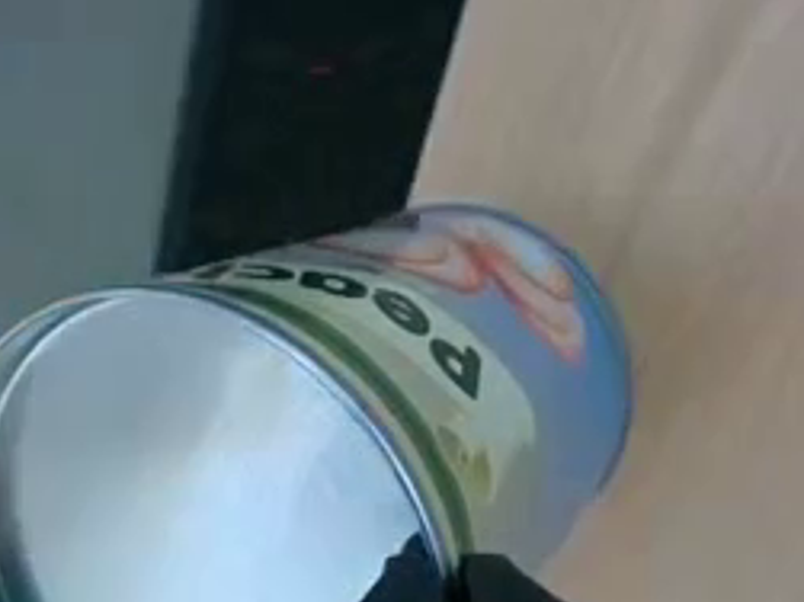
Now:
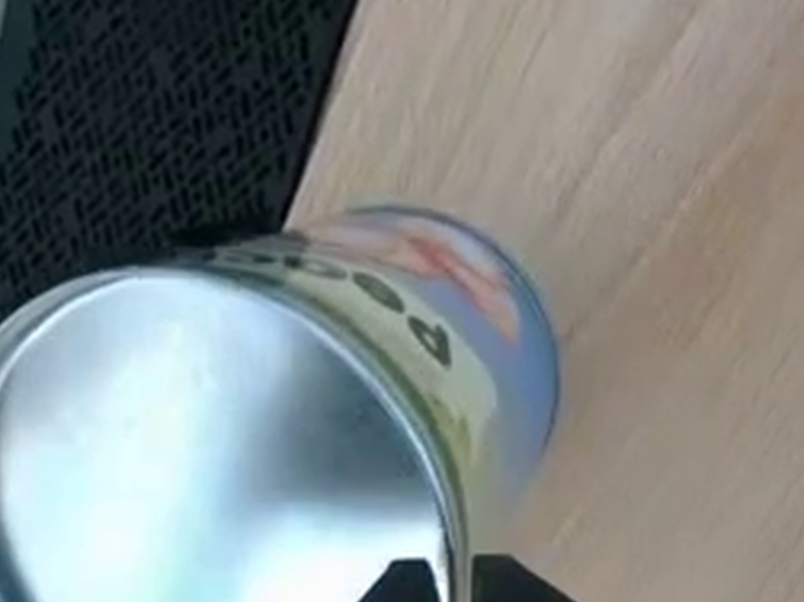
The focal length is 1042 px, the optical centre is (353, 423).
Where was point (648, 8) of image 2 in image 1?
[671, 83]
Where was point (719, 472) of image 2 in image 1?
[779, 496]
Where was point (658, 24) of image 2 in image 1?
[681, 96]
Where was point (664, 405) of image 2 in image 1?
[722, 436]
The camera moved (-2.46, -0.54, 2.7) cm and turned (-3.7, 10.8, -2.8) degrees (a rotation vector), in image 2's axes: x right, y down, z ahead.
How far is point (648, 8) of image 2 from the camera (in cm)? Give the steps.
In image 1: (671, 83)
Lens distortion: small
Corrected for the turn = (671, 83) rotated by (3.7, -10.8, 2.8) degrees = (488, 33)
Shift in x = 488 - 648 = -160 px
Pixels from centre = 488 - 353 = 135 px
Depth = (focal length × move right - pixels from centre × move ahead) / shift = (1042 × (-2.46) - 135 × 2.7) / (-160) = (-2563.32 - 364.5) / (-160) = -2927.82 / (-160) = 18.3 cm
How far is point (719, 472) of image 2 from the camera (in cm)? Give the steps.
In image 1: (779, 496)
Lens distortion: small
Corrected for the turn = (779, 496) rotated by (3.7, -10.8, 2.8) degrees = (561, 441)
Shift in x = 561 - 719 = -158 px
Pixels from centre = 561 - 353 = 208 px
Depth = (focal length × move right - pixels from centre × move ahead) / shift = (1042 × (-2.46) - 208 × 2.7) / (-158) = (-2563.32 - 561.6) / (-158) = -3124.92 / (-158) = 19.8 cm
